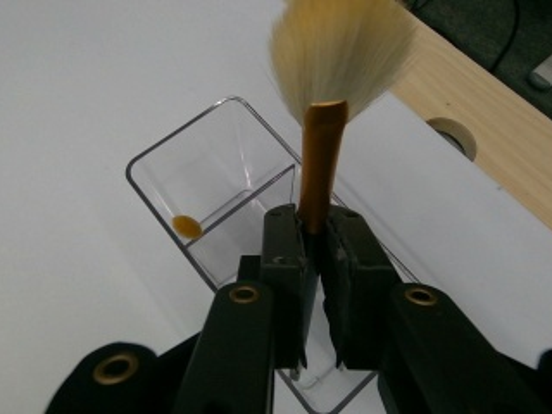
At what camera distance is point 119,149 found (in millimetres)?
271

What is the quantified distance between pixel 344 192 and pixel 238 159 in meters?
0.097

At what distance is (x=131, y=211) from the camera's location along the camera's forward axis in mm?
253

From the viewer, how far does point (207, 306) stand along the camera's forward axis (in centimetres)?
23.1

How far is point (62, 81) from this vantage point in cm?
29.3

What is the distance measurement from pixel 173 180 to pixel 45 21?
255 millimetres

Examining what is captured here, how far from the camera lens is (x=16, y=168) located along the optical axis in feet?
0.873

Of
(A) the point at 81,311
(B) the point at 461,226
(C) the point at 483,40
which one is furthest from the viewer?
(C) the point at 483,40

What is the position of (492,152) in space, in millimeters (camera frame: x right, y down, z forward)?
(172, -43, 299)

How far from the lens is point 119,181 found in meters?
0.261

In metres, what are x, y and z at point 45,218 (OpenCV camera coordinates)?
(-0.157, 0.008, 0.252)

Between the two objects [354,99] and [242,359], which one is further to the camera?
[354,99]

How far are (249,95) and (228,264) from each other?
0.132 meters

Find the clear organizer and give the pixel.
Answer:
[200, 185]

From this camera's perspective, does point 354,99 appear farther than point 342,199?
No

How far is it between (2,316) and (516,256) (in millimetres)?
331

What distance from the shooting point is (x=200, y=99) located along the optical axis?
286 millimetres

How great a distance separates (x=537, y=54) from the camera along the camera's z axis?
1.163 meters
